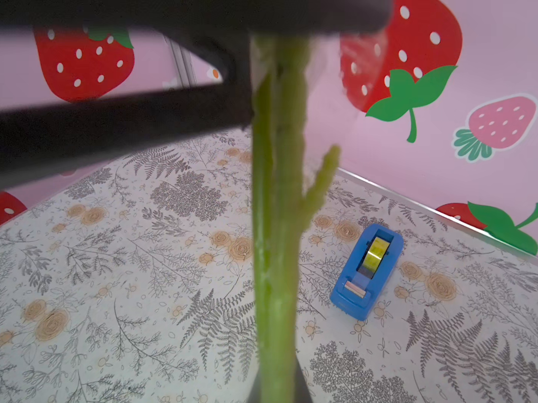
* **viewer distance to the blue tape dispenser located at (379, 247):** 32.9 centimetres.
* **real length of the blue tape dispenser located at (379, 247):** 12.4 centimetres.
